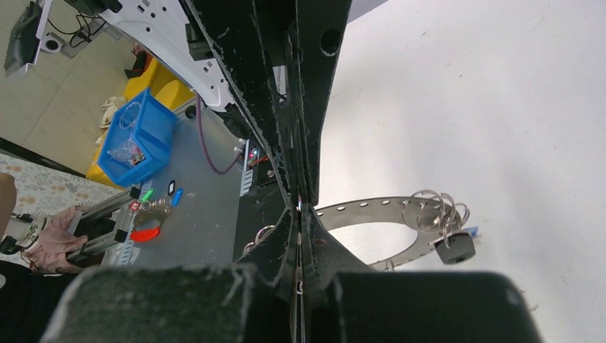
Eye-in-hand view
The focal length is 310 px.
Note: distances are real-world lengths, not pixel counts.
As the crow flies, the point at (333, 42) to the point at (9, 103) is 2925 mm.
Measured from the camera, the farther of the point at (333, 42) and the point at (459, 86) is the point at (459, 86).
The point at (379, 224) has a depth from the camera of 411 mm.
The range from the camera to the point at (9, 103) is 2137 mm.
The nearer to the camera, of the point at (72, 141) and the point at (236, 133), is the point at (236, 133).
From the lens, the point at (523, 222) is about 323 mm away.
